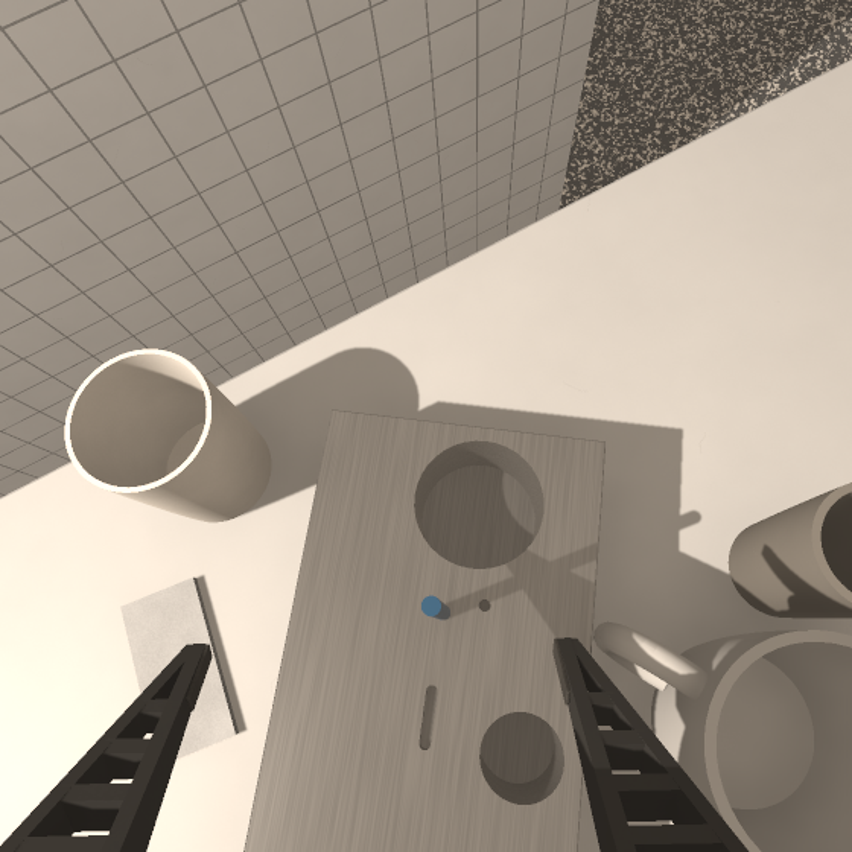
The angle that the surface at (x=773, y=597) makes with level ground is 89 degrees.
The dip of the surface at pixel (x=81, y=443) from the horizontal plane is 90 degrees.
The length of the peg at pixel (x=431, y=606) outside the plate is 6.6 cm.
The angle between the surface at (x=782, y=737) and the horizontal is 0 degrees.
